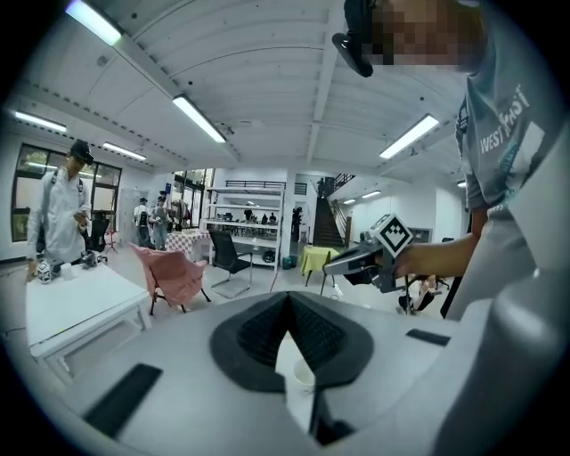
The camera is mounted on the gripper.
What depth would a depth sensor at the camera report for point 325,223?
4.94 m

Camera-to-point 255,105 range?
1.57 m

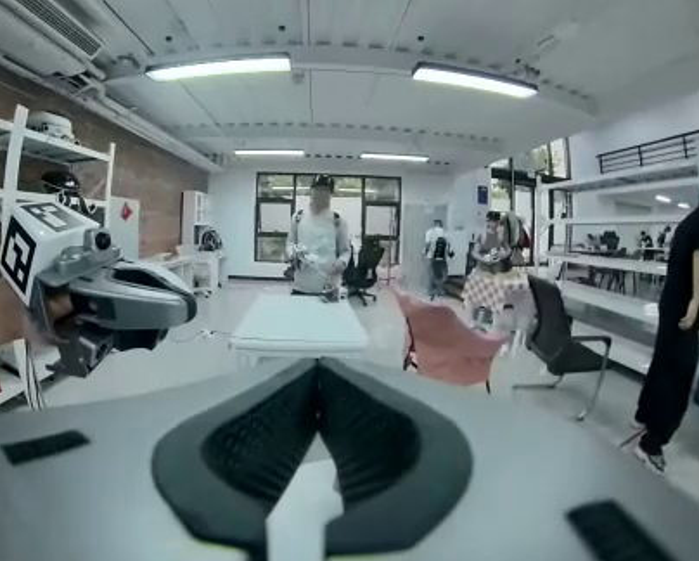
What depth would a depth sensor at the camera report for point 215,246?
4.74 m

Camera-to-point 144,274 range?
0.19 m

